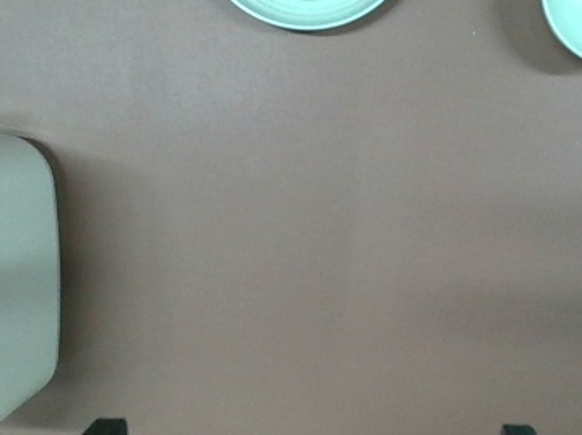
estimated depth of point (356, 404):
0.61 meters
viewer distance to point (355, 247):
0.58 meters
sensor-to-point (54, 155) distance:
0.61 meters
